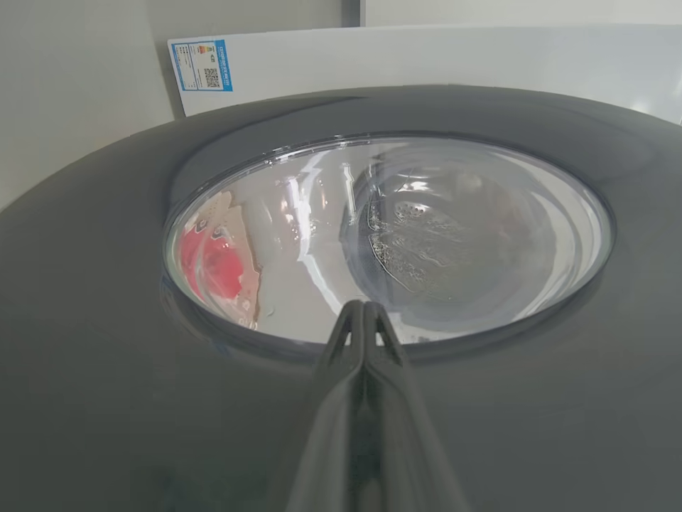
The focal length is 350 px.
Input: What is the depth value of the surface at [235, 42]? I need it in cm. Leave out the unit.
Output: 43.3
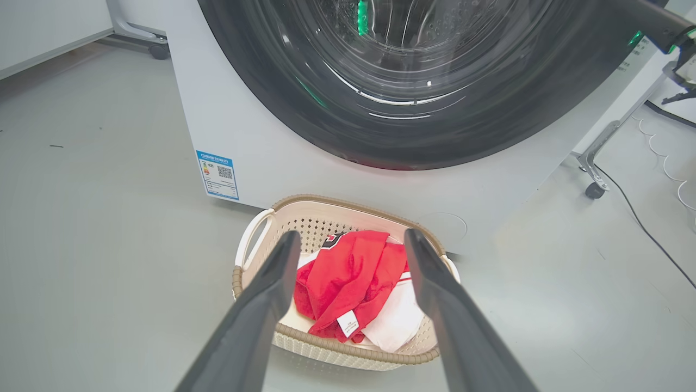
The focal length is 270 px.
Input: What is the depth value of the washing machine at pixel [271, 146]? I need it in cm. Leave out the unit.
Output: 42.2
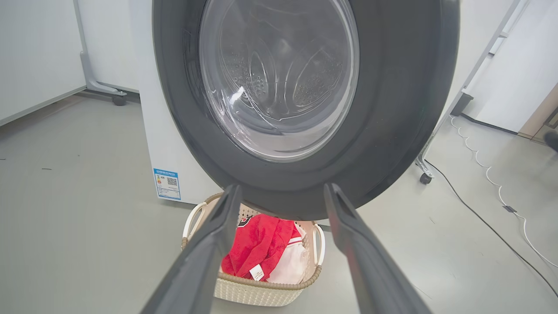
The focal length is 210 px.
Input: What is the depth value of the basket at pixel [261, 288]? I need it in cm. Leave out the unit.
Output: 35.3
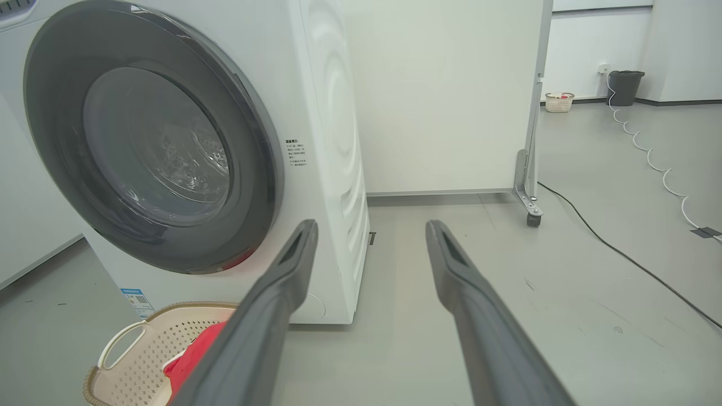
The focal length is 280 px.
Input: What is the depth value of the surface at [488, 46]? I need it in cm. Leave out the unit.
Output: 78.2
